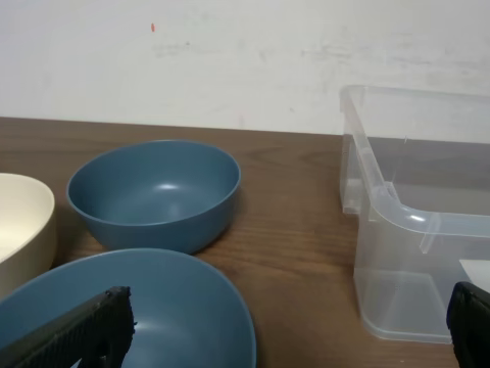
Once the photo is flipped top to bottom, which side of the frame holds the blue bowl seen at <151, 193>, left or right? left
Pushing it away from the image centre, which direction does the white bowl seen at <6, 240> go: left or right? left
